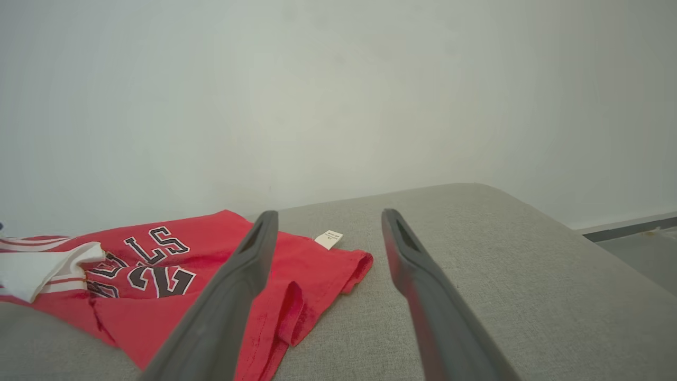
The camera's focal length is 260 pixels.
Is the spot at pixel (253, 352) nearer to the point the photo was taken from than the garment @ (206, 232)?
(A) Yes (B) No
A
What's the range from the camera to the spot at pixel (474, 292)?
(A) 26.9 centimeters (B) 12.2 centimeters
A
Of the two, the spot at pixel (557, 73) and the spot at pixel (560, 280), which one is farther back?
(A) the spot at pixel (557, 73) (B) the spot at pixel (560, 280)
A
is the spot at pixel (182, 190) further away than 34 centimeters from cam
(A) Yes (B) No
A
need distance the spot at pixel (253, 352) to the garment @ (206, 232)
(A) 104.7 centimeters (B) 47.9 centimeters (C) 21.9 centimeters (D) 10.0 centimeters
C
